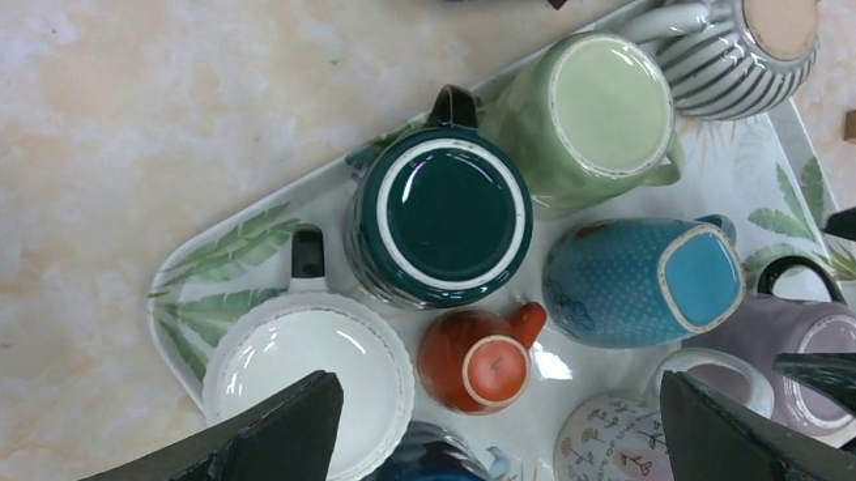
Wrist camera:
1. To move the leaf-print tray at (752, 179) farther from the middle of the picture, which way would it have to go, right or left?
right
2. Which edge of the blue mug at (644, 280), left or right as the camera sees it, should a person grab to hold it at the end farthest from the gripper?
right
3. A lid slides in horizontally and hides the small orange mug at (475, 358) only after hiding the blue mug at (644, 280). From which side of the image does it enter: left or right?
right
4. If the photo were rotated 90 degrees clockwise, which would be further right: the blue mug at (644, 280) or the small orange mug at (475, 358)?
the blue mug
